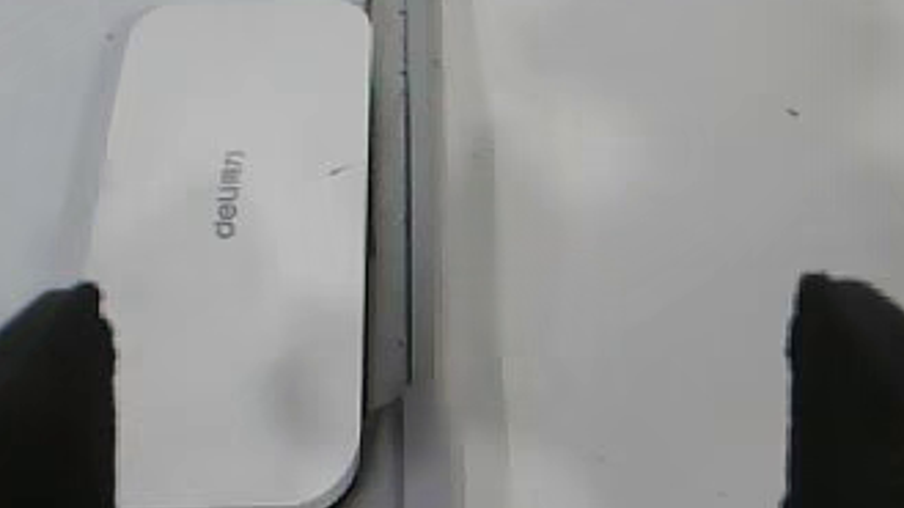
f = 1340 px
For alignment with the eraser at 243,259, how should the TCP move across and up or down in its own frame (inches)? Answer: 1.6 inches to the left; 3.2 inches down
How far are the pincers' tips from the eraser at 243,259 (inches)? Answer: Roughly 7.0 inches
